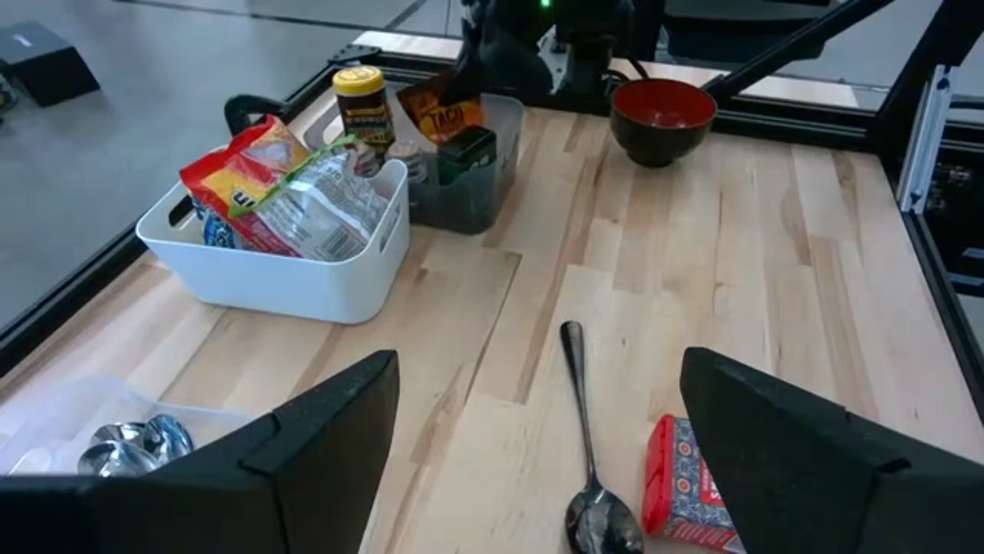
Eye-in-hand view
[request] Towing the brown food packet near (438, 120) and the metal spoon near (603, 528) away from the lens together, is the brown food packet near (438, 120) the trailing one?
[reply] no
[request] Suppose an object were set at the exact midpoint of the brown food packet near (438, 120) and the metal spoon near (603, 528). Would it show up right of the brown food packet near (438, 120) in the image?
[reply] yes
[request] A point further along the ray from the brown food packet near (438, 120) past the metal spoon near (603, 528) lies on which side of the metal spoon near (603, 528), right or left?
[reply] right
